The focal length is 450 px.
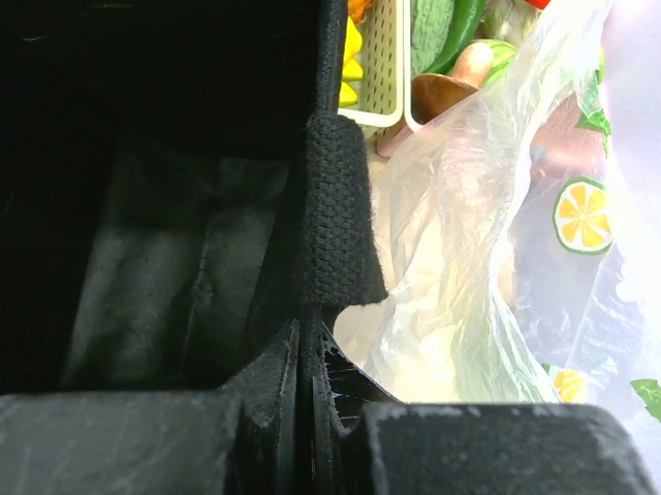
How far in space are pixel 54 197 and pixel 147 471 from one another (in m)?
0.317

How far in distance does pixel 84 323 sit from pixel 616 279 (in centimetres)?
41.1

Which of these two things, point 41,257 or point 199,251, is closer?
point 41,257

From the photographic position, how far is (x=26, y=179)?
0.263 meters

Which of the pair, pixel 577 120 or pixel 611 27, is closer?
pixel 577 120

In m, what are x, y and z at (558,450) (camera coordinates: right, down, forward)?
(0.016, 0.014, 0.032)

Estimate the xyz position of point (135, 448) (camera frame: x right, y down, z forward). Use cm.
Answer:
(-1.4, 1.4, 3.1)

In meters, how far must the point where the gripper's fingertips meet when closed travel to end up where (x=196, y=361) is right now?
0.249

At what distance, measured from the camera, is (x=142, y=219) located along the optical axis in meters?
0.369

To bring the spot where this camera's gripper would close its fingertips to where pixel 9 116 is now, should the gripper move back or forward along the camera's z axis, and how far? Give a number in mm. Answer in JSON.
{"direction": "forward", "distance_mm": 97}

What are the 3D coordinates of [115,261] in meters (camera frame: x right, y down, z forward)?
(-0.175, 0.011, 0.355)

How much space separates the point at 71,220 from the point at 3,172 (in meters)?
0.071

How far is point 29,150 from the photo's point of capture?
0.856 ft

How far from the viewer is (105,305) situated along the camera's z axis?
1.143 feet

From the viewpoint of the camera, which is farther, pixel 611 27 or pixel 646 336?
pixel 611 27

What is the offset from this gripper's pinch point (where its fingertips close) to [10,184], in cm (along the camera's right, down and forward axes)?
(-17.9, -6.6, 10.6)

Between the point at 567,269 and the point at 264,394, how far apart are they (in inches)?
14.59

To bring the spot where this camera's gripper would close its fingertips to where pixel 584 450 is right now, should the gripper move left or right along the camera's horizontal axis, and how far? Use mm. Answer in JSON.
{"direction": "right", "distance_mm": 26}

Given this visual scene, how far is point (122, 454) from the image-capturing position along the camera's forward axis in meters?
0.030

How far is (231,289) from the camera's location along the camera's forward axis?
0.383 meters

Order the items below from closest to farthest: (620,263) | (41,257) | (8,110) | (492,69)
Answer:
(8,110) < (41,257) < (620,263) < (492,69)

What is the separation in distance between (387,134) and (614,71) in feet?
0.729

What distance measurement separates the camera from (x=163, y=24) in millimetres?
220

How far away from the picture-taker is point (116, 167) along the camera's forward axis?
1.176 feet

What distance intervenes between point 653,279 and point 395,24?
0.292 metres

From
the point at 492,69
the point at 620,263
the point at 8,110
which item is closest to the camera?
the point at 8,110

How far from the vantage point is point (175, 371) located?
0.360 meters
